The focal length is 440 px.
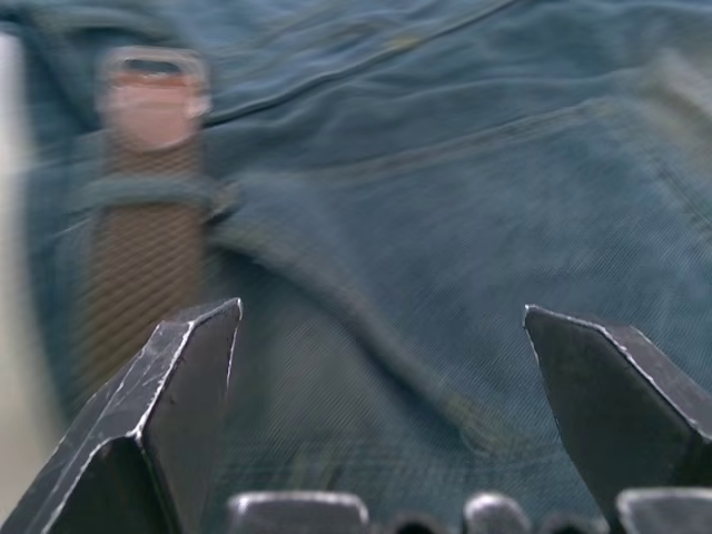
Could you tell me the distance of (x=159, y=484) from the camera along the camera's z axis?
61mm

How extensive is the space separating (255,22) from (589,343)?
0.26 m

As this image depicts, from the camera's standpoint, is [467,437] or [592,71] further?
[592,71]

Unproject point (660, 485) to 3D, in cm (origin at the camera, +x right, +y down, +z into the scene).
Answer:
(4.5, 3.2, 6.4)

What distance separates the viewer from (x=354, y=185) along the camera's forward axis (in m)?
0.19

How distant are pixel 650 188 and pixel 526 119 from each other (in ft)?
0.20

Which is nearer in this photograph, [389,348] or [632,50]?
[389,348]

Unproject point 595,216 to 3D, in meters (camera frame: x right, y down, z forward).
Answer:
(0.098, -0.022, 0.175)

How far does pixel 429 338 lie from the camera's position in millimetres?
152

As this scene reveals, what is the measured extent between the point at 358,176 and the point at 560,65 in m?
0.13

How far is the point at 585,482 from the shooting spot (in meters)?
0.08

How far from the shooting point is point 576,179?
0.19m

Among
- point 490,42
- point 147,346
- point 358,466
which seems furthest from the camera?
point 490,42

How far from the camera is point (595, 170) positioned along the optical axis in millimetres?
189

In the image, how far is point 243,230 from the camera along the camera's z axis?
0.18 m

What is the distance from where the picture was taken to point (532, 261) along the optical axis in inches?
6.55

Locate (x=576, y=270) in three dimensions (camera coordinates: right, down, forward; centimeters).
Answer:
(8.3, 0.0, 16.3)

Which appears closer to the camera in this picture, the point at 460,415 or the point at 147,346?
the point at 147,346

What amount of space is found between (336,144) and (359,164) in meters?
0.02

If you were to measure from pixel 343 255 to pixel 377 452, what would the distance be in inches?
2.86

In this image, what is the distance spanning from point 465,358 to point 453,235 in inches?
2.01

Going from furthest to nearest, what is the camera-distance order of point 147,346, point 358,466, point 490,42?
point 490,42, point 358,466, point 147,346

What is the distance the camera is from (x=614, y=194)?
0.595ft
